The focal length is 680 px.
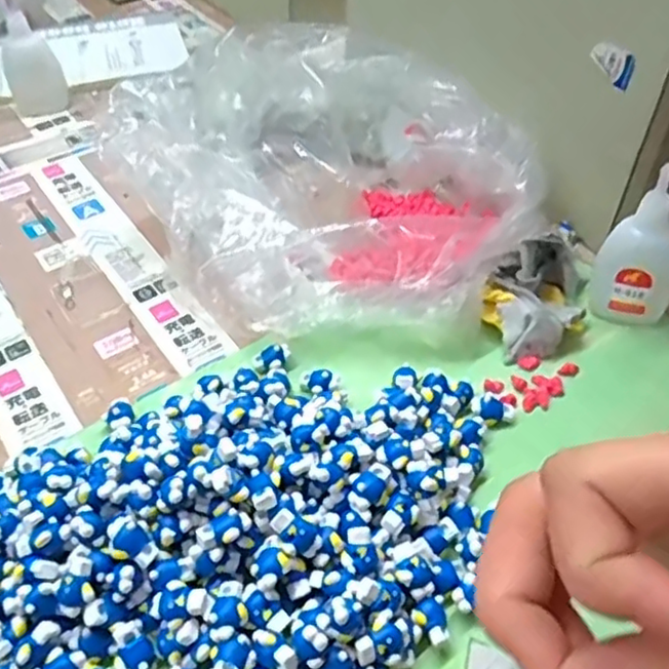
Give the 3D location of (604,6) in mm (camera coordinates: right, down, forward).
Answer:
(184, -223, 464)

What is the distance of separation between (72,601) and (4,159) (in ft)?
1.299

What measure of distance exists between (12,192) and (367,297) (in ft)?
0.977

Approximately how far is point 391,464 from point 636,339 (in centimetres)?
18.1

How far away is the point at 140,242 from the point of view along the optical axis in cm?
46.9

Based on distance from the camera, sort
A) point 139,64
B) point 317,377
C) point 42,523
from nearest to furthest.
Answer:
point 42,523, point 317,377, point 139,64

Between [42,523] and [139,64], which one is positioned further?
[139,64]

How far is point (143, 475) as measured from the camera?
296 millimetres

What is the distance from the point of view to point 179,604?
269 mm

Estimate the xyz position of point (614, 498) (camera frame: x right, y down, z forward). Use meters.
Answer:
(0.058, 0.034, 0.143)

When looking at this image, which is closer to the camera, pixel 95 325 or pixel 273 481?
pixel 273 481

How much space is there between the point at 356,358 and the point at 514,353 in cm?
8.9

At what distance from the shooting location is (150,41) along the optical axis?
676mm

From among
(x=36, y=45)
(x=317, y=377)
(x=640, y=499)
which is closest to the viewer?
(x=640, y=499)

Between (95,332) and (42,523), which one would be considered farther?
(95,332)

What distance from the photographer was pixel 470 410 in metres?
0.357

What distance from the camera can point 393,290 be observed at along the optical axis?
1.260ft

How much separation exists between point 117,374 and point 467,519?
0.208m

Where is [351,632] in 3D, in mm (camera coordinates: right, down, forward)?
(7, 116, 265)

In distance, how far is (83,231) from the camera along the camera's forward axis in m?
0.479

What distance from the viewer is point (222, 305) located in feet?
1.381

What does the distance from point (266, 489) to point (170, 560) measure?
48 mm

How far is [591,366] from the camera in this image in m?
0.383
